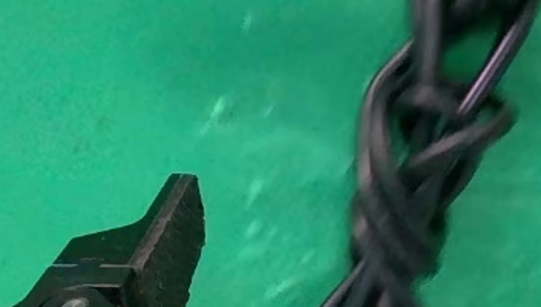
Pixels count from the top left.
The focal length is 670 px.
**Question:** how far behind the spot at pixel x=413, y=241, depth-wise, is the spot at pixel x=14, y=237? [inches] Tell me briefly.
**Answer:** It's 2.1in farther away.

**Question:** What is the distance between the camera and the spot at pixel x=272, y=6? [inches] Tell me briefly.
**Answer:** Looks like 8.9in.

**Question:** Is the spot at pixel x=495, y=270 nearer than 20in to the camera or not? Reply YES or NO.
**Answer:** YES.

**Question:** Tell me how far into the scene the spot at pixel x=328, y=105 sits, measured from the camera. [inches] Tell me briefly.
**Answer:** Maybe 8.9in.

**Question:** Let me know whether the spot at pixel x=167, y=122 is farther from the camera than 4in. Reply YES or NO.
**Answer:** YES.

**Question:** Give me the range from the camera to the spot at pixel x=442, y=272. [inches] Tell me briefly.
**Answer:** 8.9in.

